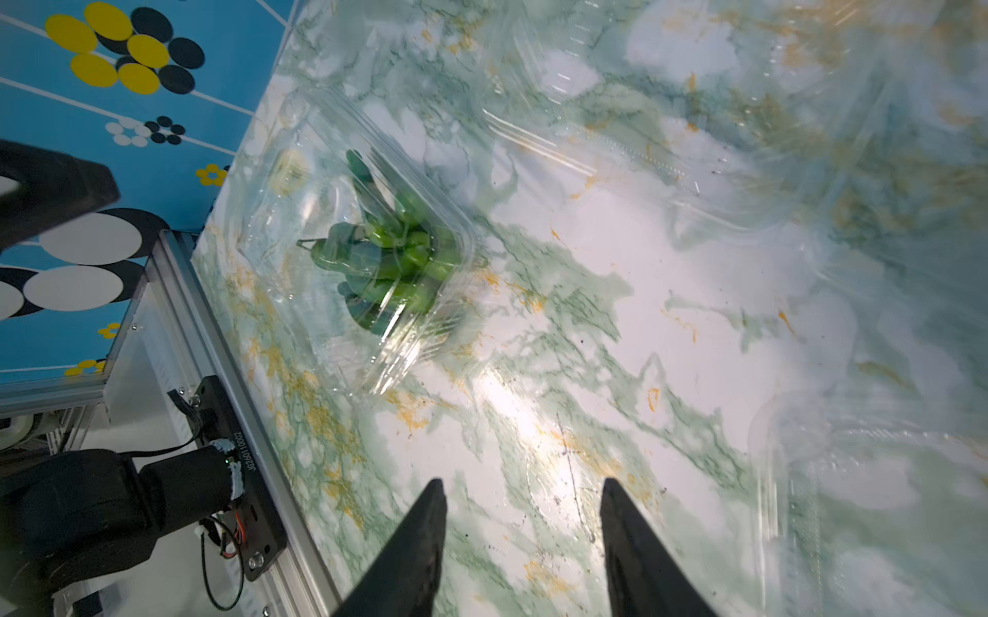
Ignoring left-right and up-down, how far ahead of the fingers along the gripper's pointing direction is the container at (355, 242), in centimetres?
approx. 17.3 centimetres
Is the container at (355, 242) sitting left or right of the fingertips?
left
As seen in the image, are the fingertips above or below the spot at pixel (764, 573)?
above
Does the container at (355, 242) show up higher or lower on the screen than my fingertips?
higher
